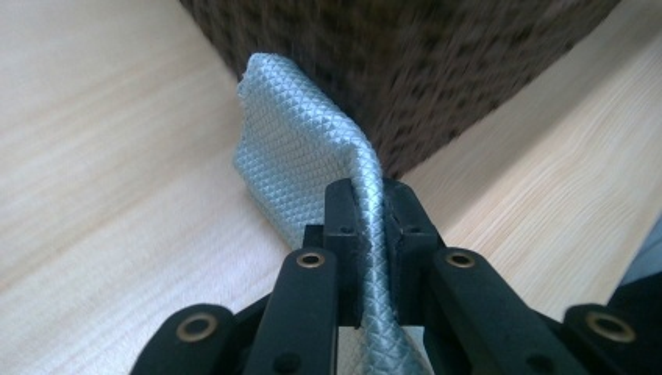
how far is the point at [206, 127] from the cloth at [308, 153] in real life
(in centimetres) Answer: About 9.0 centimetres apart.
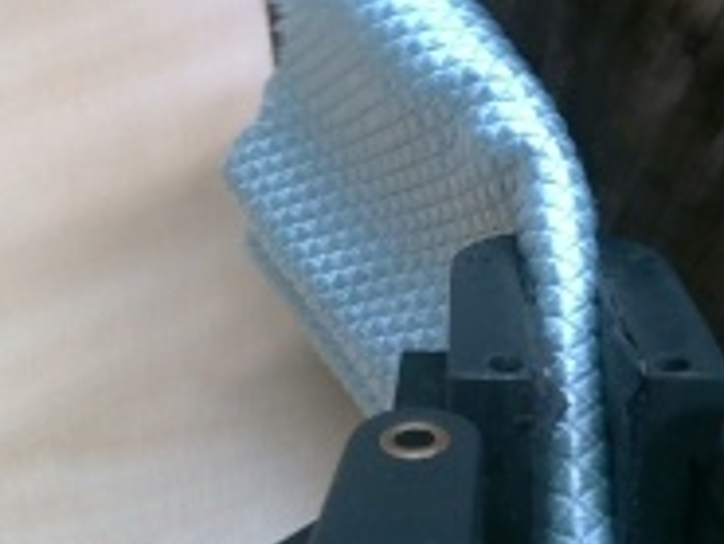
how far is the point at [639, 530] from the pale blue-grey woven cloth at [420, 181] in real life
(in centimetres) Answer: About 6.3 centimetres apart.
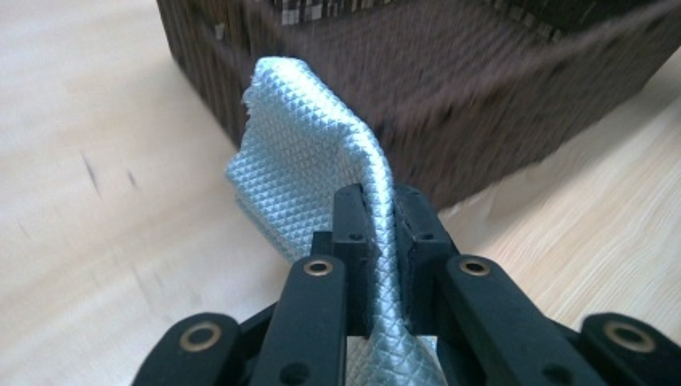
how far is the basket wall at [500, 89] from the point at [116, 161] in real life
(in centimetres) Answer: About 24.4 centimetres apart.
